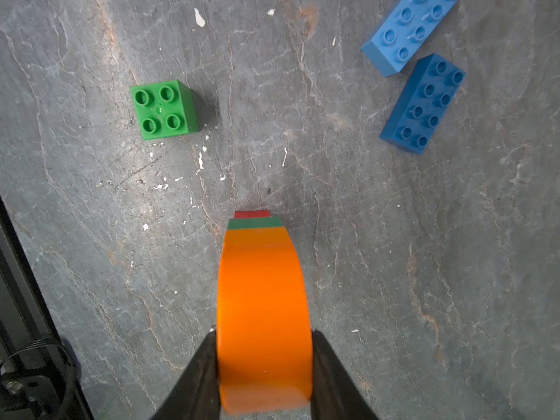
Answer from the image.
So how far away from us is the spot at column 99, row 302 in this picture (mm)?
226 mm or so.
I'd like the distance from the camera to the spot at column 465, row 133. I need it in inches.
The spot at column 465, row 133 sits about 9.0 in away.
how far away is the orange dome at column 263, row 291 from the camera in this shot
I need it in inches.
Roughly 3.3 in.
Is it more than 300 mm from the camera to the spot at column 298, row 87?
no
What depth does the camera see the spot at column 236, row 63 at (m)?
It's roughly 0.183 m from the lens.
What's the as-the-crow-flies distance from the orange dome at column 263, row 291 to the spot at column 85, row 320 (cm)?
My estimate is 25.6 cm.
